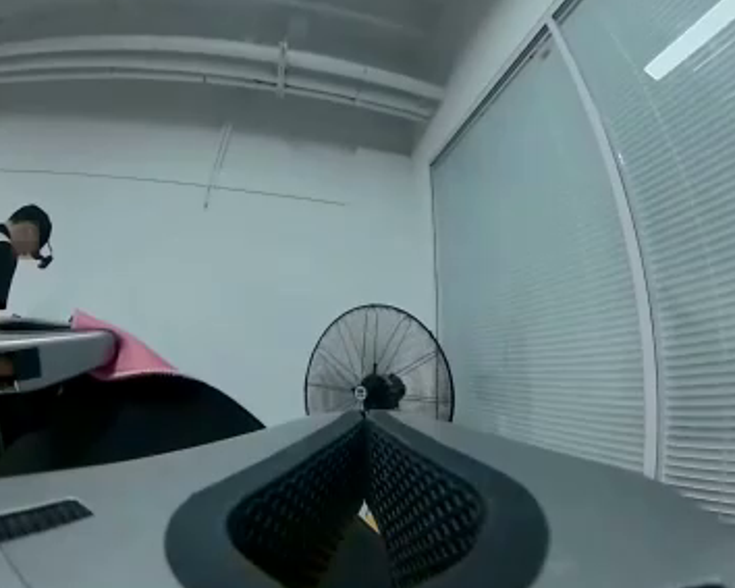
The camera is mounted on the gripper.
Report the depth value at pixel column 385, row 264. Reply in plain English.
Estimated at 179 cm.

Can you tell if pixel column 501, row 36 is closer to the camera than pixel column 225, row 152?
yep

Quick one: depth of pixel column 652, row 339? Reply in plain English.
Pixel column 652, row 339 sits about 56 cm away.

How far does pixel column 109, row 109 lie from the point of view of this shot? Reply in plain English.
Its depth is about 152 cm.

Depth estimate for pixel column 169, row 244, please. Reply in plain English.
It's 152 cm away.

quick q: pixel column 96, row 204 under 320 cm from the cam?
yep

